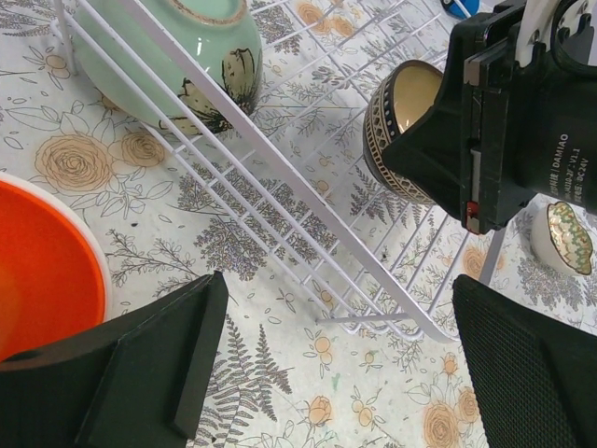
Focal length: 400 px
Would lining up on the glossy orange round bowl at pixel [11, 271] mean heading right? No
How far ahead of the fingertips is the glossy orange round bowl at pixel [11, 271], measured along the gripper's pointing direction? About 1.9 cm
